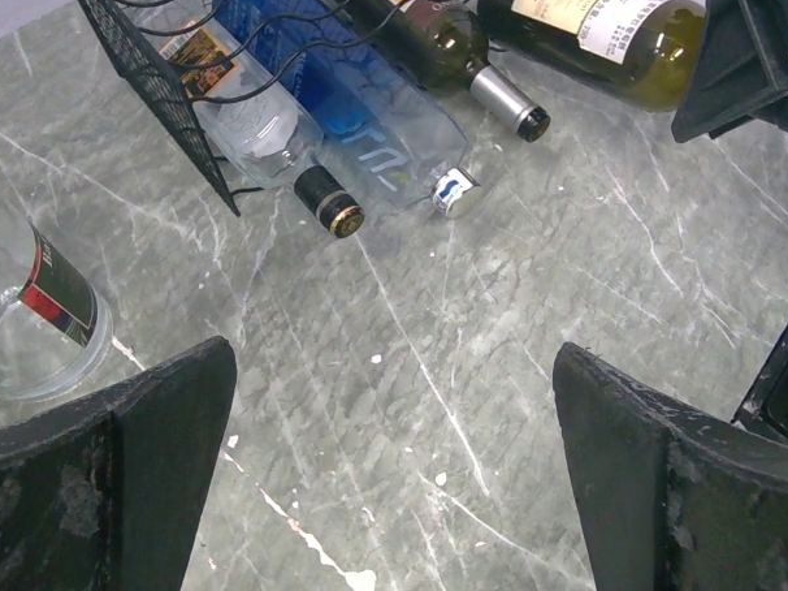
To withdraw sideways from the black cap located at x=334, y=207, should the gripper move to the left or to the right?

right

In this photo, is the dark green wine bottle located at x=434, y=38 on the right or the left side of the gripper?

right

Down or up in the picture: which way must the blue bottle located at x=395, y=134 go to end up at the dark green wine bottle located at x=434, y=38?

up

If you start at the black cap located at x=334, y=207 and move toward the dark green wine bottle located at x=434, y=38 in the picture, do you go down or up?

up

